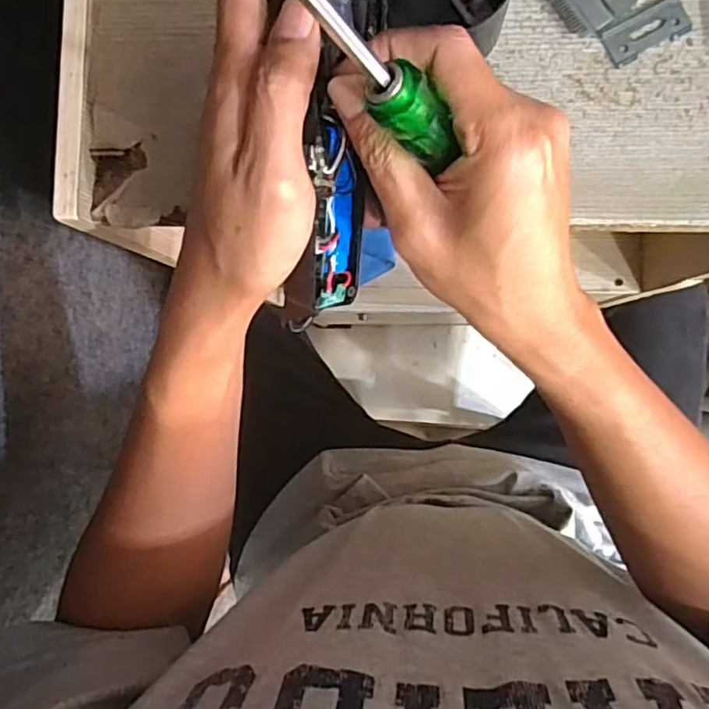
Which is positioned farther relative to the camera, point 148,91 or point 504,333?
point 148,91

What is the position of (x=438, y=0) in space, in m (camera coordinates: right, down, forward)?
(0.042, -0.177, 0.305)

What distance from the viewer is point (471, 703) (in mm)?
263

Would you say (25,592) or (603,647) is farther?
(25,592)

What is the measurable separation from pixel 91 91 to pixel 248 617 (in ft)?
0.947

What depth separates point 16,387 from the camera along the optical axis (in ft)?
1.547

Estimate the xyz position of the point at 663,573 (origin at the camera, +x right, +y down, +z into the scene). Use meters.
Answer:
(0.169, 0.119, 0.345)

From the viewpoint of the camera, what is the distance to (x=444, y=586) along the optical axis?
35.7 centimetres

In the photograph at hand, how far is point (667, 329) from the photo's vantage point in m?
0.656

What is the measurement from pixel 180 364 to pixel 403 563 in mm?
195

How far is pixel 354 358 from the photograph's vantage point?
1182mm

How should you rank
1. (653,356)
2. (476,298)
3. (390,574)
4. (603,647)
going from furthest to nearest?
(653,356), (390,574), (603,647), (476,298)

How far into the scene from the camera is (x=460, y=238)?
0.245m

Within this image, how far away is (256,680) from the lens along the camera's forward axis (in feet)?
0.919

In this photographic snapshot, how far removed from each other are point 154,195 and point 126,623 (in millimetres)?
245

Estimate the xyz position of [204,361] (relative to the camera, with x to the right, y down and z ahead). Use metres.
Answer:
(-0.069, 0.003, 0.287)

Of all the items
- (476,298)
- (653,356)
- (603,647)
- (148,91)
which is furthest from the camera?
(653,356)

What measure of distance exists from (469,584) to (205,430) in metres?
0.172

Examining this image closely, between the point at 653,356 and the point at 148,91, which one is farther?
the point at 653,356

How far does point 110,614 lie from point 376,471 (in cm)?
28.2

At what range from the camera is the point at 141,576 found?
361mm

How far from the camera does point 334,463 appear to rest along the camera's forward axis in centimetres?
60.5

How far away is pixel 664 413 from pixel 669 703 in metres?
0.126
